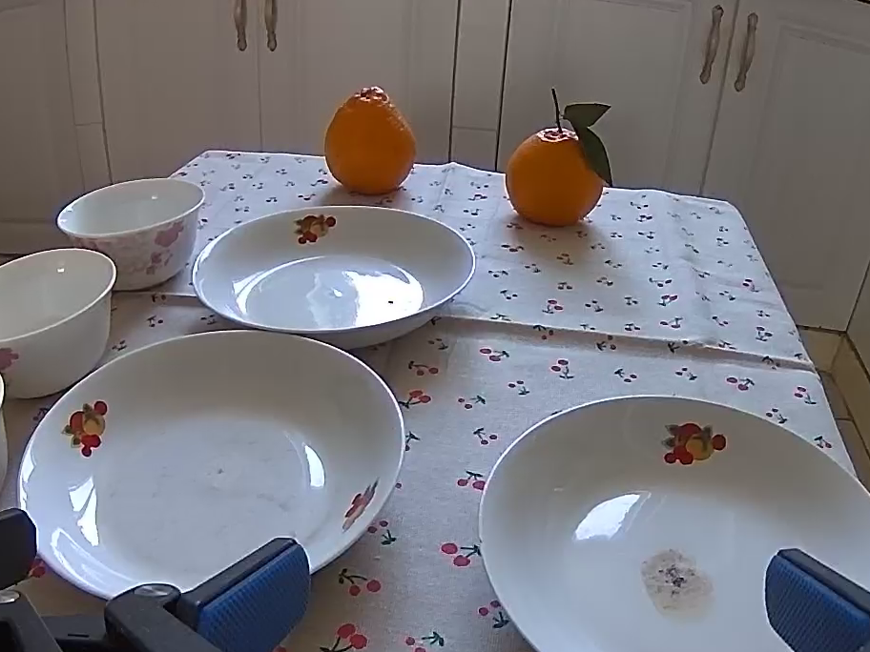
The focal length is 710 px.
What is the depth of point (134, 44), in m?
1.10
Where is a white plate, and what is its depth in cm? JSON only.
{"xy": [232, 439], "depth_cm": 32.8}
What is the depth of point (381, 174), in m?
0.59
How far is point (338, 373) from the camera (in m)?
0.35
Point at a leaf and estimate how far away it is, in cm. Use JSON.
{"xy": [592, 147], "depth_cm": 54.8}
